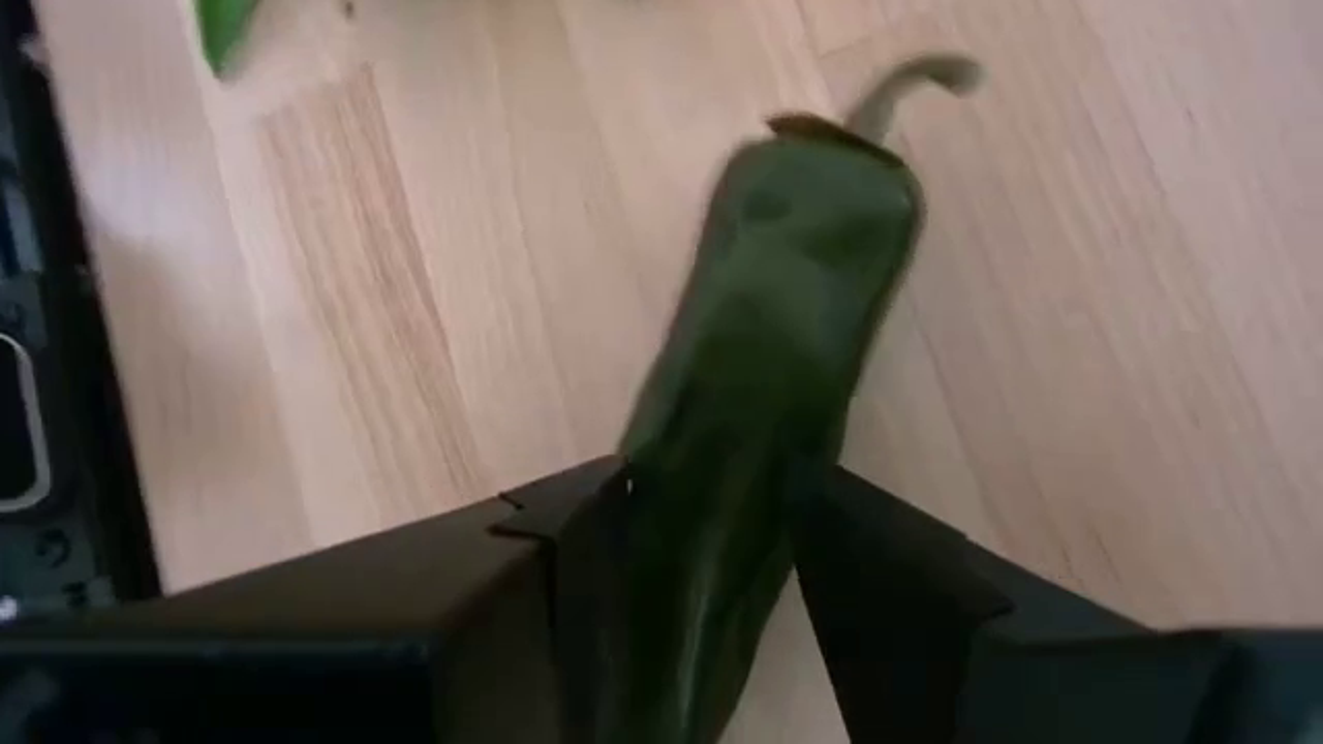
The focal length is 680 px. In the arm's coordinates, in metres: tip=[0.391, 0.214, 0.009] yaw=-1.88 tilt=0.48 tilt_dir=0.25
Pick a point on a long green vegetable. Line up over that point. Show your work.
Long green vegetable: at (815, 218)
Going straight down, the gripper lands at: (726, 489)
Offset right in the picture ≈ 0.014 m
Offset up in the picture ≈ 0.043 m
Picture right, in the arm's axes = (cos(yaw), sin(yaw)) = (cos(-1.88), sin(-1.88)) = (-0.304, -0.953)
Picture up, in the arm's axes = (-sin(yaw), cos(yaw)) = (0.953, -0.304)
Move = offset right × picture right + offset up × picture up = 0.014 × (-0.304, -0.953) + 0.043 × (0.953, -0.304) = (0.037, -0.026) m
New position = tip + move = (0.391, 0.214) + (0.037, -0.026) = (0.428, 0.188) m
Length of the move = √(0.037² + (-0.026)²) = 0.045 m
Lined up before moving (within 0.02 m)? 0.045 ≥ 0.02, so no
